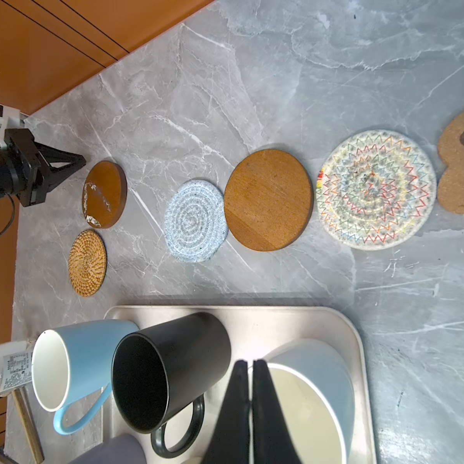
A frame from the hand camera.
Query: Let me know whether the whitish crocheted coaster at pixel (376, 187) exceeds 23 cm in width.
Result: No
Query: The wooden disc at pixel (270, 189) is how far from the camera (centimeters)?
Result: Approx. 29.1 cm
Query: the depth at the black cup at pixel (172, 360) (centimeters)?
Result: Approx. 23.7 cm
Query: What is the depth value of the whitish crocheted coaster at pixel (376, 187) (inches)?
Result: Approx. 9.6 in
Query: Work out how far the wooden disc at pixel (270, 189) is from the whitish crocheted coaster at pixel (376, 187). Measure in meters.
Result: Approx. 0.108 m
